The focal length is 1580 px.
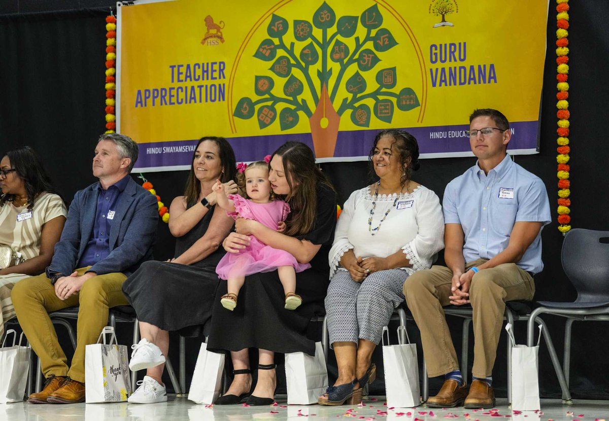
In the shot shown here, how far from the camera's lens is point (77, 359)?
721 centimetres

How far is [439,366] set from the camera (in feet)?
21.2

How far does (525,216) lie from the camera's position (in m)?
6.96

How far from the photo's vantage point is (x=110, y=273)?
25.1 feet

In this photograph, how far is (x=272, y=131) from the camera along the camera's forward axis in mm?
8805

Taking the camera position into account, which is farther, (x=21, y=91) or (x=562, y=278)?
(x=21, y=91)

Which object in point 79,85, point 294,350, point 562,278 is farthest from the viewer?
point 79,85

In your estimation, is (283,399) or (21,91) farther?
(21,91)

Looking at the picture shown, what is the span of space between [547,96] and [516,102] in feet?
0.55

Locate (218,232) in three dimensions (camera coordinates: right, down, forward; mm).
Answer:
(-420, 109, 7746)

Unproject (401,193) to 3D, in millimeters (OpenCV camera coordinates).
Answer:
(461, -81, 7516)

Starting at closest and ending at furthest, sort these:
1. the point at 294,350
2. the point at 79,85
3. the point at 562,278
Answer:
1. the point at 294,350
2. the point at 562,278
3. the point at 79,85

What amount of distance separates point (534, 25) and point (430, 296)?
198 cm

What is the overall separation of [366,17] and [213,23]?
1.03 m

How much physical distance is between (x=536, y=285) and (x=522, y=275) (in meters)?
1.29

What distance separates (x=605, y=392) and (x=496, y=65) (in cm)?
174

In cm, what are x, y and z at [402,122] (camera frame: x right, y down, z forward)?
(52, -47, 837)

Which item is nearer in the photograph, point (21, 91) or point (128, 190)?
point (128, 190)

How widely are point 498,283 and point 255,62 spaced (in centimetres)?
288

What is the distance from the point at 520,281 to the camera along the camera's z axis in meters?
6.68

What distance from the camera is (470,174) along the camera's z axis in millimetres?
7480

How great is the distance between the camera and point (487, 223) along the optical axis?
7.19 meters

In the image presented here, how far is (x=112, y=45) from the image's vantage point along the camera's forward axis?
947 cm
